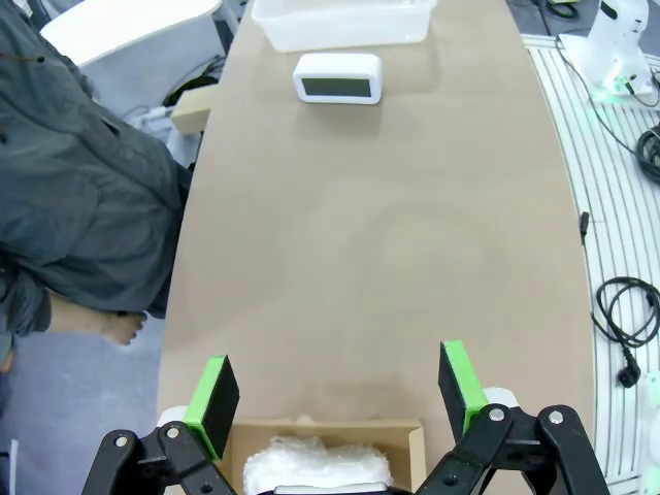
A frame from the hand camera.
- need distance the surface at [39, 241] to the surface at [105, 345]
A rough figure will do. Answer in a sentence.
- The distance is about 140 cm.
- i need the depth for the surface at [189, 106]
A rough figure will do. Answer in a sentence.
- I'd estimate 156 cm.
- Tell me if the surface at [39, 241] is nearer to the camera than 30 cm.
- no
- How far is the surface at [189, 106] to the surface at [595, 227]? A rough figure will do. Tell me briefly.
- Roughly 165 cm.
